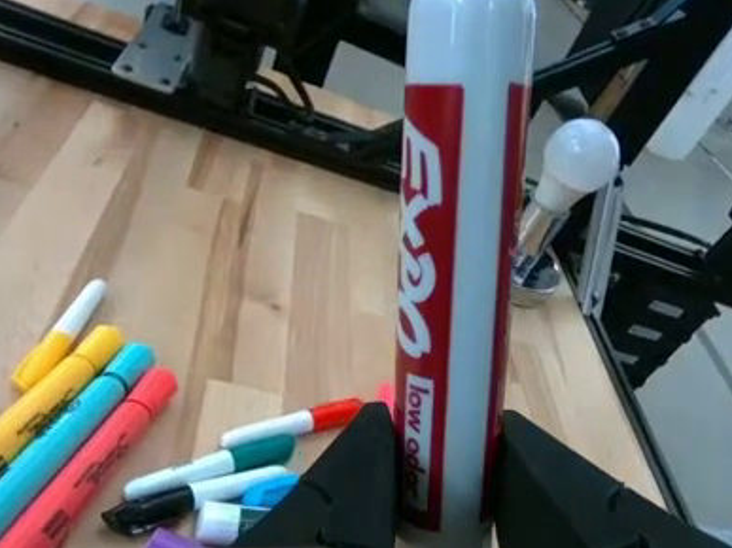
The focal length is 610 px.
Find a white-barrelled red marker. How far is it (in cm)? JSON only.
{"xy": [464, 267], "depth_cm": 8.2}
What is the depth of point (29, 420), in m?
0.267
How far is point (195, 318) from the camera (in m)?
0.370
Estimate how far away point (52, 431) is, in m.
0.266
